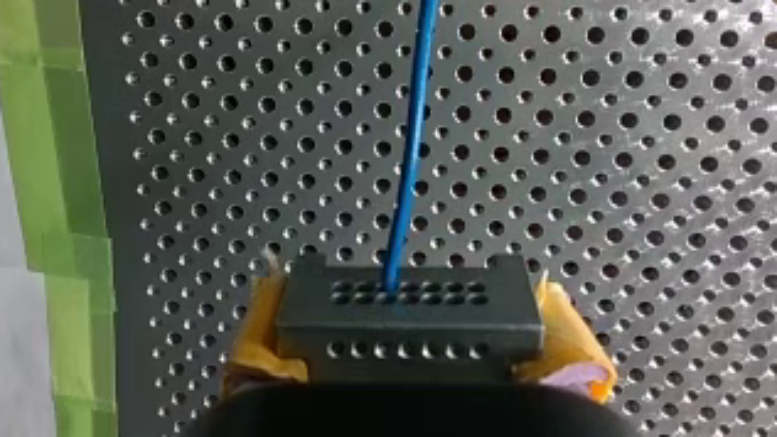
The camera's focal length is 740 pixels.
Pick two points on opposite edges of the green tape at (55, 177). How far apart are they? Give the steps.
Physical span ≈ 4.7 cm
Edge pixels: (16, 182), (97, 173)
Span in the image = √((97 − 16)² + (182 − 173)²) = 81 px
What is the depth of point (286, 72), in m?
0.372
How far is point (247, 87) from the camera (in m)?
0.378
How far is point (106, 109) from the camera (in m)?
0.389
